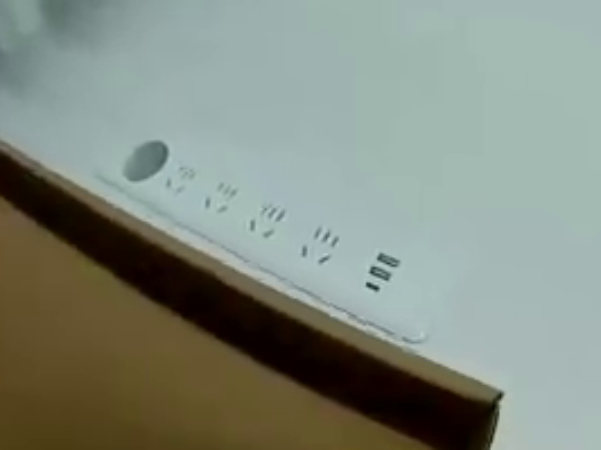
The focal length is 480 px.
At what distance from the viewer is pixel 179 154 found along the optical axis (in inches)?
14.60

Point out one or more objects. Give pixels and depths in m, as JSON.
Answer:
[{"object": "white power strip", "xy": [279, 240], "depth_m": 0.309}]

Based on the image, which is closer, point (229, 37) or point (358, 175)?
point (358, 175)

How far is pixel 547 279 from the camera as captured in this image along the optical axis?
258mm

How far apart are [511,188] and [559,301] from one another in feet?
0.287

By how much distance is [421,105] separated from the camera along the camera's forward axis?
0.355m

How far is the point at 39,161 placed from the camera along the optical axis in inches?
16.14

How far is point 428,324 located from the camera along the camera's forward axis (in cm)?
25.9

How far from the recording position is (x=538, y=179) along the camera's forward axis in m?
0.298

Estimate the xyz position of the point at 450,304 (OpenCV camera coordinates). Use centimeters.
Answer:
(8.6, 4.6, 26.3)

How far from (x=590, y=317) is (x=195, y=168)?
0.295 m

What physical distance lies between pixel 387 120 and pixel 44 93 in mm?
395

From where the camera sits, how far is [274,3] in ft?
1.565

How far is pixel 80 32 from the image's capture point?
21.31 inches

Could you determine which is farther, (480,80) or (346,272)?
(480,80)

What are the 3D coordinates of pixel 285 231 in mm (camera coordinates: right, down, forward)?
(-10, 4, 312)

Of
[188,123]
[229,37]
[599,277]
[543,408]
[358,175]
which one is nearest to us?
[543,408]

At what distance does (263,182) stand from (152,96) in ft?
0.555
